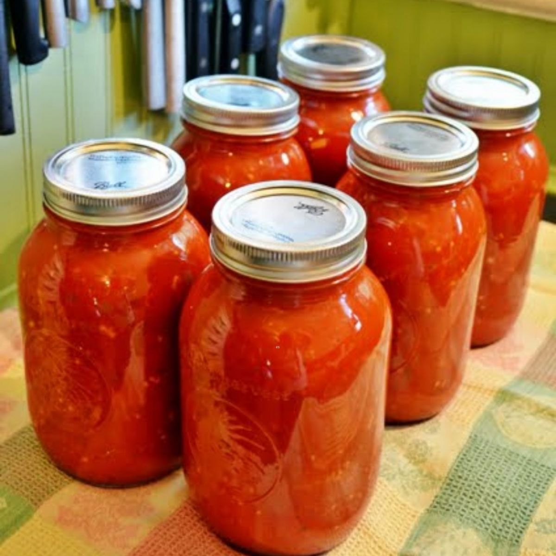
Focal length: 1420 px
What is the real-world size of the silver metal canning lid seen at <288, 231> at its longest (cm)? Answer in a sentence. I make the silver metal canning lid seen at <288, 231> about 7.2cm.
Estimate the distance between the camera and the silver metal canning lid seen at <288, 231>. Use cm. Answer in a sentence. The silver metal canning lid seen at <288, 231> sits about 67.5cm away.
Jaw opening for the canning jar filled with tomato sauce seen at <110, 309> (cm)? Tell me briefly. Best guess: 8.0cm.
Actual length of the canning jar filled with tomato sauce seen at <110, 309>, please. Use cm. Tell me briefly. Estimated 17.4cm.
